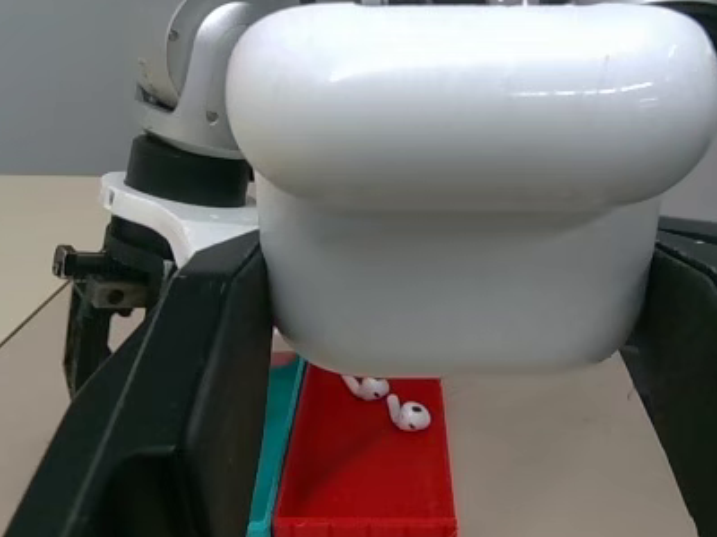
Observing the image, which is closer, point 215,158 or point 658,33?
point 658,33

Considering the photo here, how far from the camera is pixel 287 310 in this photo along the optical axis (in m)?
0.093

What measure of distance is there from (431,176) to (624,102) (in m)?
0.020

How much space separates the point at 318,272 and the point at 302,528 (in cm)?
18.6

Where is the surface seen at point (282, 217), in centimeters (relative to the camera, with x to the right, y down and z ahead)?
(-0.9, -0.6, 8.4)

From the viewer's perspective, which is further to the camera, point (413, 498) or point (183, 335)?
point (413, 498)

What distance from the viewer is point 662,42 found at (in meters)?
0.069

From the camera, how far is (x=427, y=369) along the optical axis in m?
0.094

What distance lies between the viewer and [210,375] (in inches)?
2.63

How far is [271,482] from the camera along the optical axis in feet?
0.946

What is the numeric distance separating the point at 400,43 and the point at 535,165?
0.018 meters

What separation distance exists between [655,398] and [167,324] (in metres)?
0.060

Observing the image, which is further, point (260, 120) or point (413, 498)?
point (413, 498)

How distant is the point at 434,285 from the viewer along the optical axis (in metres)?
0.087

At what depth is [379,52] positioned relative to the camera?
0.070 meters

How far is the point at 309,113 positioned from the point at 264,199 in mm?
18

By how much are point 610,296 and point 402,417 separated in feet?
0.817

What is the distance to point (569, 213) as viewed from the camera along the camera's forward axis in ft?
0.261

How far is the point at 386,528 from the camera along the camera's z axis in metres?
0.245

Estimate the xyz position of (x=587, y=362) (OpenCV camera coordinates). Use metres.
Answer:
(0.029, 0.012, 0.091)

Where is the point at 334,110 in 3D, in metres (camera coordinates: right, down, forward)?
(-0.002, -0.016, 0.069)
